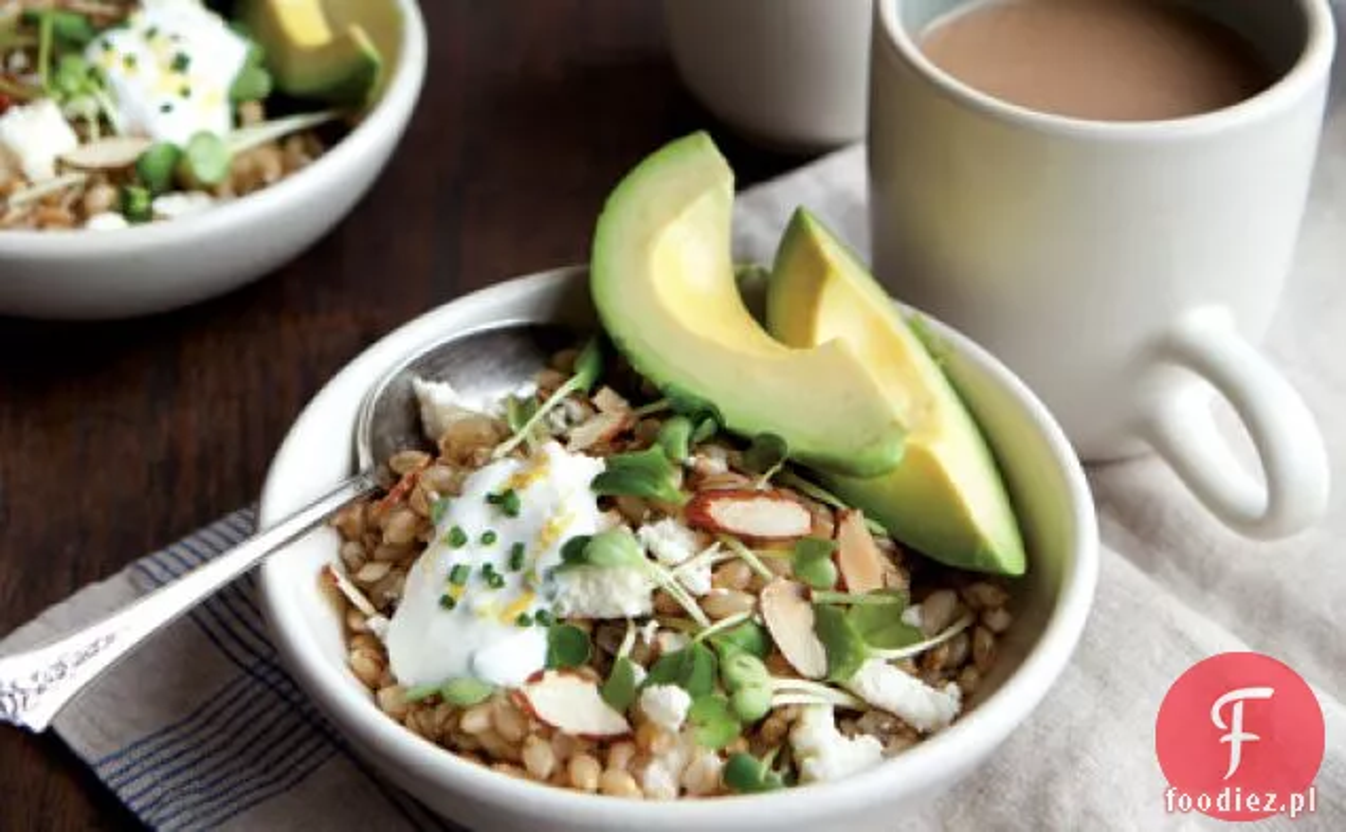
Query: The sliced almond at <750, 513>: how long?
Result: 0.022 m
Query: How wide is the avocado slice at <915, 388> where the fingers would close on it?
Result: 0.027 m
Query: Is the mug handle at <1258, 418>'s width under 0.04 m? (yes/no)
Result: Yes
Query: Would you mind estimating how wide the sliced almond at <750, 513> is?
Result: 0.008 m
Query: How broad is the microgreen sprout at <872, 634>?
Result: 0.011 m
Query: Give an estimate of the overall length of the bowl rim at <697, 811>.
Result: 0.130 m
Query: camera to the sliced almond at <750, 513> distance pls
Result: 0.497 m
